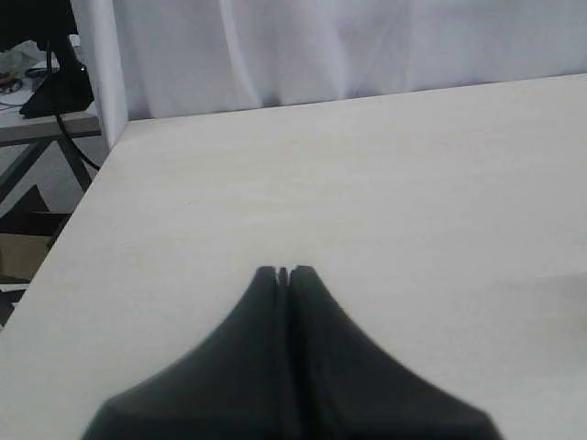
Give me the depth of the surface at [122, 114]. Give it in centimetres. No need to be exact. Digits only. 66
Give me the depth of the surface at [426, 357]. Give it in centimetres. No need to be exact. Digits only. 30
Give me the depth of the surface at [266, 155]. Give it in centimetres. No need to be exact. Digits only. 55
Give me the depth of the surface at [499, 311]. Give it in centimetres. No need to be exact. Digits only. 33
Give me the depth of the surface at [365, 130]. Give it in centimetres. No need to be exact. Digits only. 58
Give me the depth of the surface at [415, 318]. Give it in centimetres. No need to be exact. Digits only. 33
